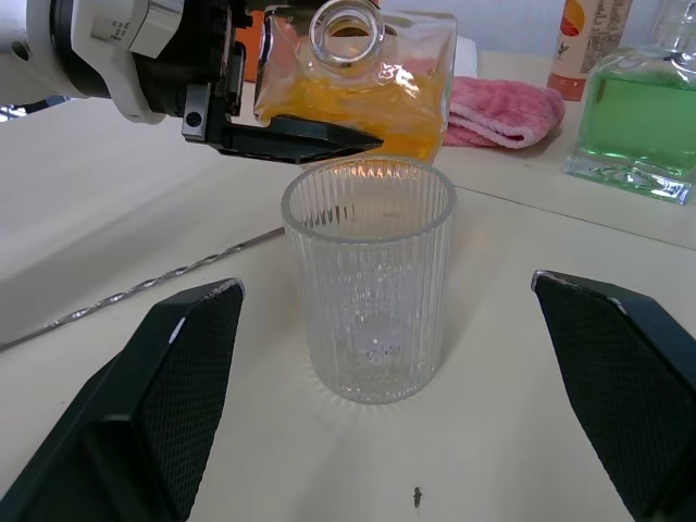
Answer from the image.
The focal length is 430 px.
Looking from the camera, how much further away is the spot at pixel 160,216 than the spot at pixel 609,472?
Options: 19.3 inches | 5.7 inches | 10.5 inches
10.5 inches
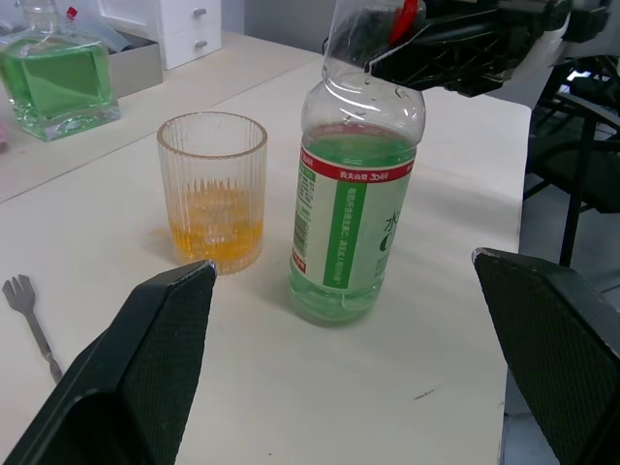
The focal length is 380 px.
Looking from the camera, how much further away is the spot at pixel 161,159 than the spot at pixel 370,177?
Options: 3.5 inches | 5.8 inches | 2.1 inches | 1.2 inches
2.1 inches
